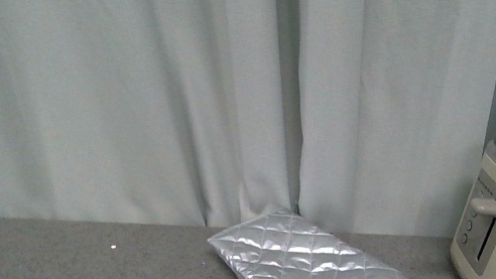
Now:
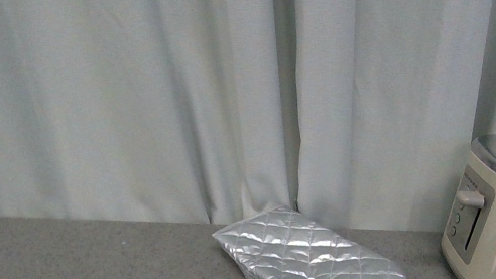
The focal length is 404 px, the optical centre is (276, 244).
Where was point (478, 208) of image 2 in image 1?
[493, 217]
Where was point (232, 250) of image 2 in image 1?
[228, 257]
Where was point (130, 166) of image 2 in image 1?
[121, 165]
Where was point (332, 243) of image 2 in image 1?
[335, 250]
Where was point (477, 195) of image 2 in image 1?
[493, 204]
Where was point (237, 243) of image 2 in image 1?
[234, 249]
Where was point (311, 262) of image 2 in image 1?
[312, 271]
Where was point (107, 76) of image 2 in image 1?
[95, 68]
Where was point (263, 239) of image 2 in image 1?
[262, 245]
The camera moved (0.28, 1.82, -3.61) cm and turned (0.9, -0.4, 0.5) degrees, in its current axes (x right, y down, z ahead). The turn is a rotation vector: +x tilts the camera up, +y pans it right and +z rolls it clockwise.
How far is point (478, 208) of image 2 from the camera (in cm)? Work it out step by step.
Match in image 1: (493, 217)
Lens distortion: small
Without the rotation = (493, 217) rotated by (-0.9, 0.4, -0.5) degrees = (496, 221)
Shift in x = 496 − 478 = 18 px
Pixels from centre = 496 − 276 = 220 px
Depth = (focal length × move right − pixels from centre × move ahead) / shift = (404 × 0.28 − 220 × (-3.61)) / 18 = (113.12 − (-794.2)) / 18 = 907.32 / 18 = 50.4 cm
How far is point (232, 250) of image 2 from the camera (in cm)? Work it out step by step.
Match in image 1: (228, 257)
Lens distortion: small
Without the rotation = (228, 257) rotated by (-0.9, 0.4, -0.5) degrees = (231, 264)
Shift in y = 264 − 250 = 14 px
Pixels from centre = 264 − 244 = 20 px
Depth = (focal length × move down − pixels from centre × move ahead) / shift = (404 × 1.82 − 20 × (-3.61)) / 14 = (735.28 − (-72.2)) / 14 = 807.48 / 14 = 57.7 cm
